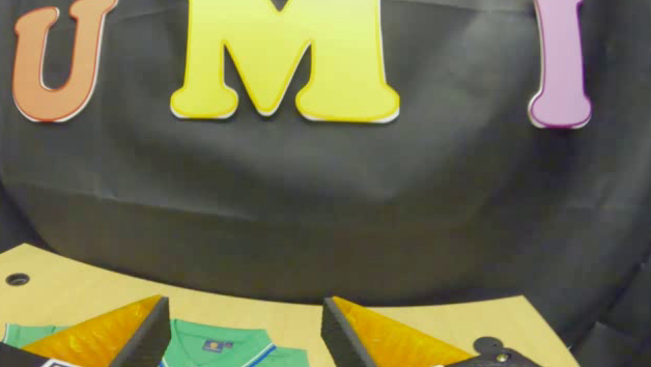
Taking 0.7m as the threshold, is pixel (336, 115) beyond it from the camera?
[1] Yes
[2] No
2
